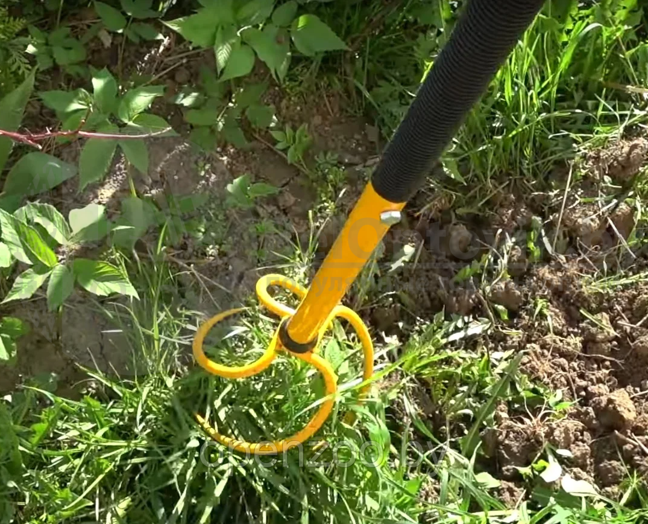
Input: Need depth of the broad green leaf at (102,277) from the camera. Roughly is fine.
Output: 43 in
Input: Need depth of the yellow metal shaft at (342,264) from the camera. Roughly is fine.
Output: 41 in
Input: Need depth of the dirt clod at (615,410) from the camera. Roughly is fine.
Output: 48 in
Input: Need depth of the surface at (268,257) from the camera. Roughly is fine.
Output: 49 in
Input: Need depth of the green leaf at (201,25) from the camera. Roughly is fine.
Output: 47 in
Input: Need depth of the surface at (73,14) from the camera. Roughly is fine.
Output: 51 in
